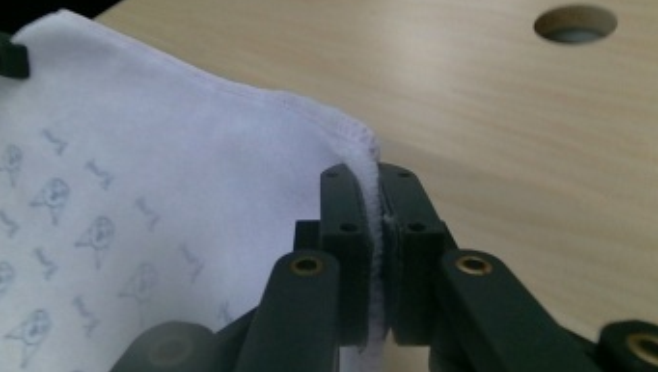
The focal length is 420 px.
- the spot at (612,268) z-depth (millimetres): 178
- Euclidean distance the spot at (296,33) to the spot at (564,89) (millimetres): 229
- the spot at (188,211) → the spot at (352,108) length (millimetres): 138
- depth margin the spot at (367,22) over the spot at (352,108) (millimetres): 65
